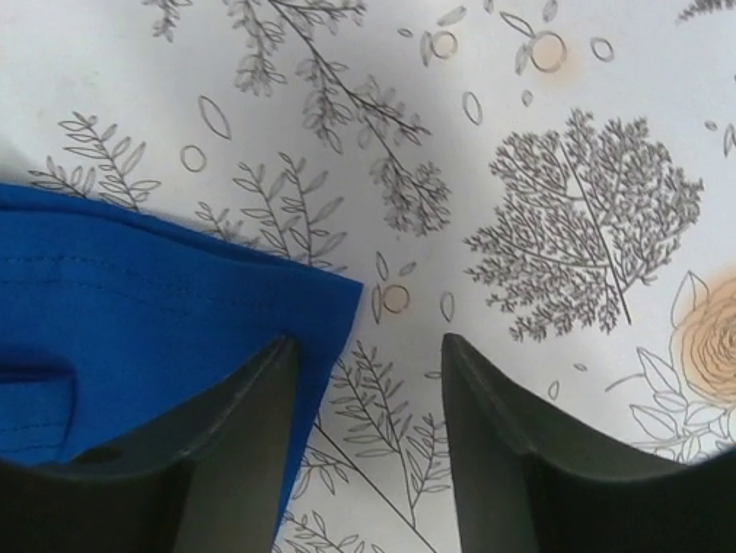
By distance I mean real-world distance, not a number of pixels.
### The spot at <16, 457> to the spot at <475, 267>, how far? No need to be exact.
about 0.13 m

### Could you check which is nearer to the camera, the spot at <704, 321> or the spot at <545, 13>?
the spot at <545, 13>

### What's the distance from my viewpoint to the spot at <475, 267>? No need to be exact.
about 0.15 m

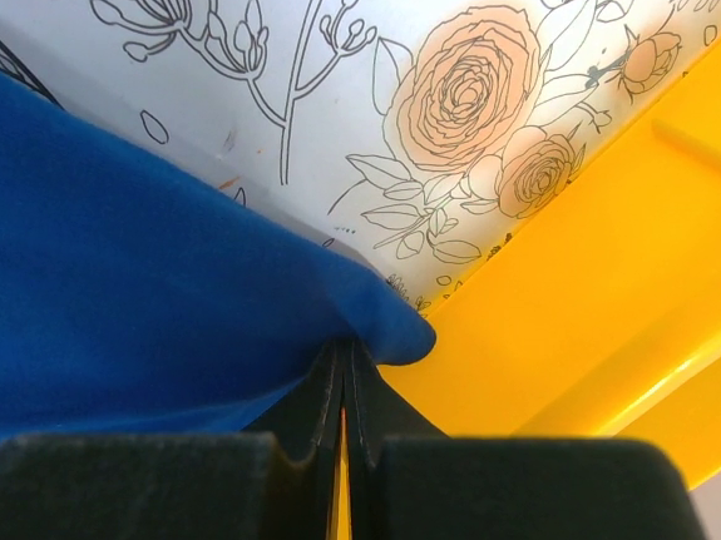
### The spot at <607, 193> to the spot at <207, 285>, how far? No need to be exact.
about 0.11 m

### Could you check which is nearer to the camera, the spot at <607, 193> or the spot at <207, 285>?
the spot at <207, 285>

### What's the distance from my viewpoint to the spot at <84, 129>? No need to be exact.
about 0.08 m

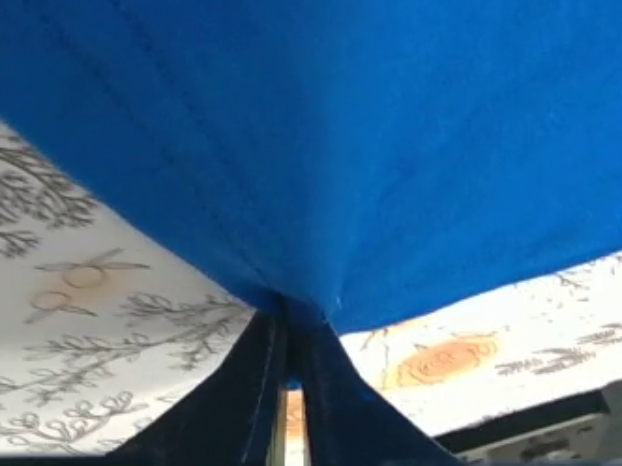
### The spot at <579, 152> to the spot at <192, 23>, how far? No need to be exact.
about 0.07 m

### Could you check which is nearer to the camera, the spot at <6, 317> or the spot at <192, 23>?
the spot at <192, 23>

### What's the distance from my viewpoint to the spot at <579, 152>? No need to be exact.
about 0.12 m

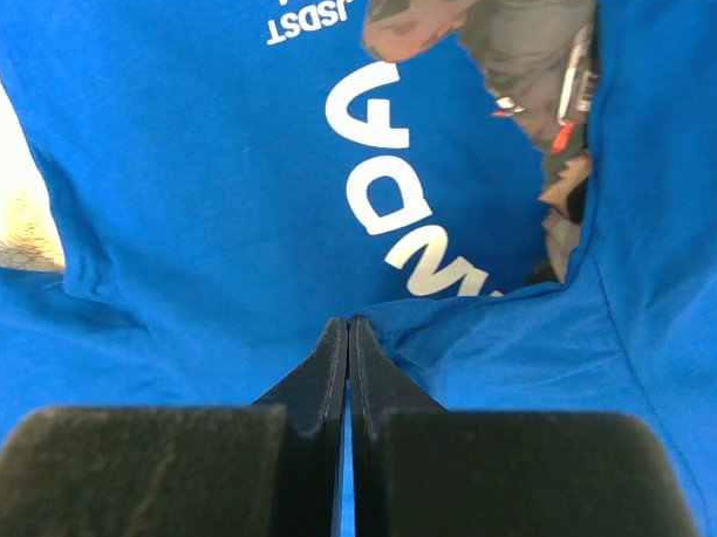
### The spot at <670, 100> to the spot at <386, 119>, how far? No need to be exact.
about 0.09 m

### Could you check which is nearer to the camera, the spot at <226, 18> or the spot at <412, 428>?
the spot at <412, 428>

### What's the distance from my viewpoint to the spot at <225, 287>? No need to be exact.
about 0.20 m

